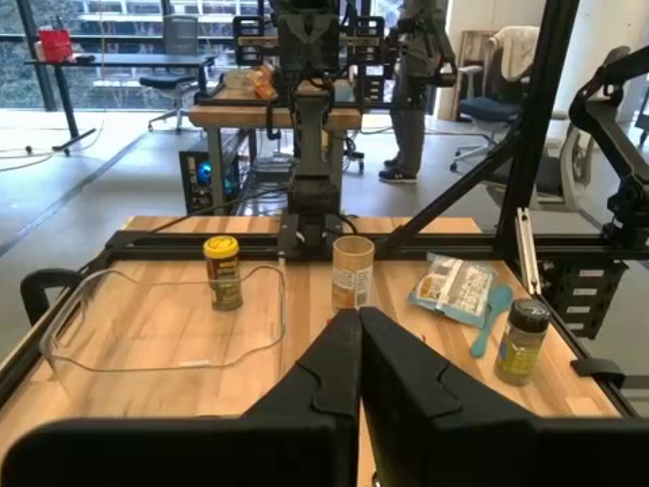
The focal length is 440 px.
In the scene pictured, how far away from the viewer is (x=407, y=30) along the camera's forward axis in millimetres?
1961

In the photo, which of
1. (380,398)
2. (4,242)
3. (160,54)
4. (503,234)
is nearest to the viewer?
(380,398)

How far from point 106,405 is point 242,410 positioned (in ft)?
0.53

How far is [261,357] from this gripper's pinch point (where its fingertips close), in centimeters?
50.4

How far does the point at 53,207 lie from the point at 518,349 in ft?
10.99

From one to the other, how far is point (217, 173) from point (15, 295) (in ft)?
3.90

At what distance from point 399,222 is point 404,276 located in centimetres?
21.4

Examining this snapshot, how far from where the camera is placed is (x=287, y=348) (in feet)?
1.98

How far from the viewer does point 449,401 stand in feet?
0.20

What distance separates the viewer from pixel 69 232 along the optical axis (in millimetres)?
2762

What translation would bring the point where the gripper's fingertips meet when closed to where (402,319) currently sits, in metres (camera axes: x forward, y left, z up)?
(0.553, -0.108, -0.096)

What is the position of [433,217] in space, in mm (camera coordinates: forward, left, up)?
(777, -193, 46)

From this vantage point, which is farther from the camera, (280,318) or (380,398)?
(280,318)

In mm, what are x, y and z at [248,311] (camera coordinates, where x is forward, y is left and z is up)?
(674, 118, -106)

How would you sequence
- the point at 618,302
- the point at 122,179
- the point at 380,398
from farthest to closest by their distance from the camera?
1. the point at 122,179
2. the point at 618,302
3. the point at 380,398

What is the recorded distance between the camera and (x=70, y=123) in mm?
4290

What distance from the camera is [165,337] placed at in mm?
617

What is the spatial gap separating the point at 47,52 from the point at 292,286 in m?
4.13

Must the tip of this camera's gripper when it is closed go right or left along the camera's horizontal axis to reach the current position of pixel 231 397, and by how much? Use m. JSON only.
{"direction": "left", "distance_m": 0.121}

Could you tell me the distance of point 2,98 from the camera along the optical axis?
4527 mm

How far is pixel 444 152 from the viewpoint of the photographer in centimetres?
402.5

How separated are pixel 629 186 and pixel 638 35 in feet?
12.44

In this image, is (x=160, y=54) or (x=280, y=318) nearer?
(x=280, y=318)

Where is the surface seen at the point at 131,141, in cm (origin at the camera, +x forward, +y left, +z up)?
(448.1, 197.9, 104.7)

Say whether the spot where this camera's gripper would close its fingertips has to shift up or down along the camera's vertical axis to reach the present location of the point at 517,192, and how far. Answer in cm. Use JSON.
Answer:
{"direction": "up", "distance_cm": 10.7}

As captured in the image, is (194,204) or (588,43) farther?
(588,43)

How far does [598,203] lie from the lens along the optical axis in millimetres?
2979
